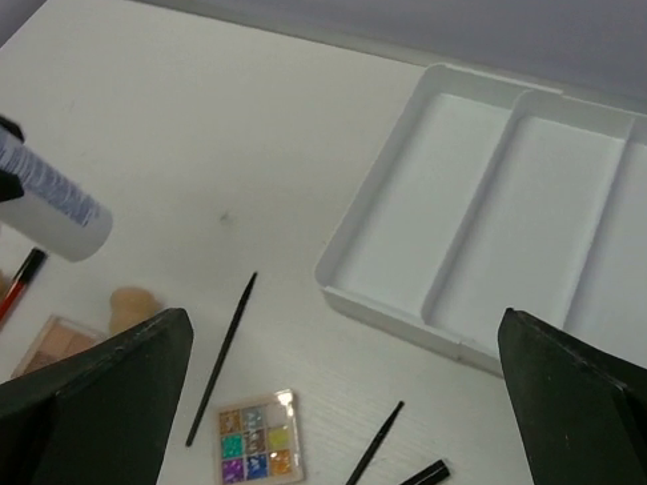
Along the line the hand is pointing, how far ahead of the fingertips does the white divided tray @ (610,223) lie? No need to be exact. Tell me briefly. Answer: Approximately 23 centimetres.
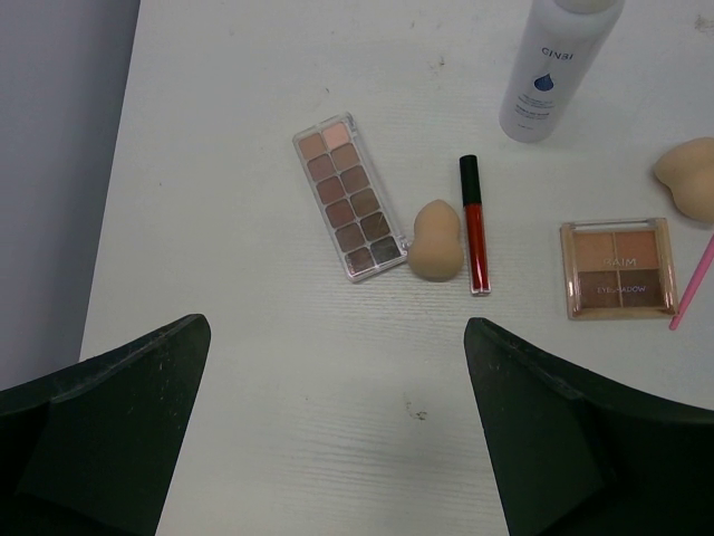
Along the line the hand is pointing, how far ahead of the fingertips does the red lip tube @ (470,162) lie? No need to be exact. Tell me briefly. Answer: Approximately 19 centimetres.
